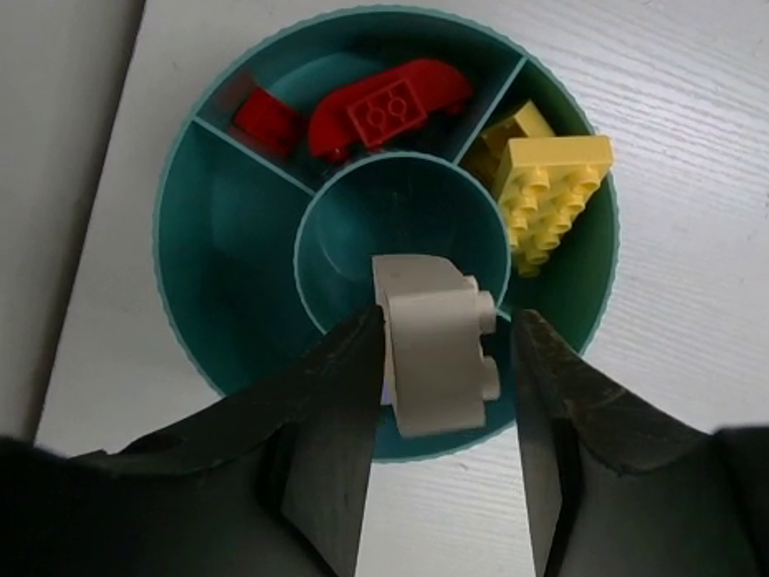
> Which way should the gripper drift, right or left, to steer clear of the yellow brick at (549, 177)?
left
> Turn this picture through a full turn: is the yellow brick at (549, 177) then on the left or right of it?
right
